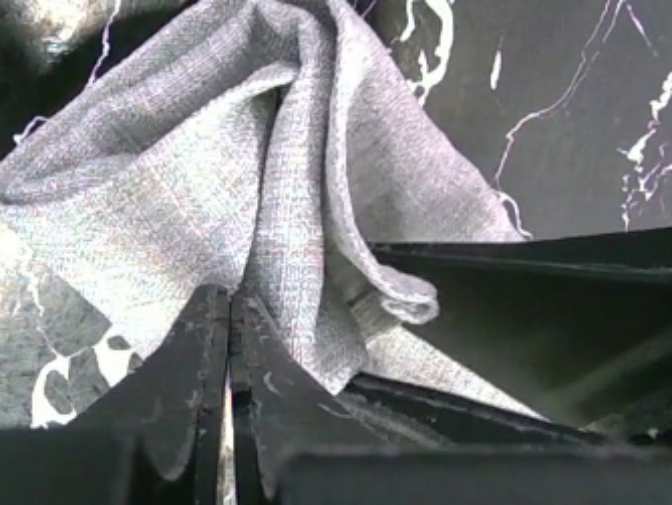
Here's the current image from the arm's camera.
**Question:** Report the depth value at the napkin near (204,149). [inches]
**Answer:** The napkin near (204,149) sits about 5.9 in away.

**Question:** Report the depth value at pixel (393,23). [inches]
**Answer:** Pixel (393,23) sits about 7.5 in away.

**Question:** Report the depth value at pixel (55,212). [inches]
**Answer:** Pixel (55,212) sits about 5.8 in away.

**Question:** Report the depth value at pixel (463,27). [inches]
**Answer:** Pixel (463,27) sits about 7.9 in away.

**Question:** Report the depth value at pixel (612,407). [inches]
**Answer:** Pixel (612,407) sits about 6.9 in away.

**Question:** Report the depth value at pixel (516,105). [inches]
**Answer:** Pixel (516,105) sits about 8.7 in away.

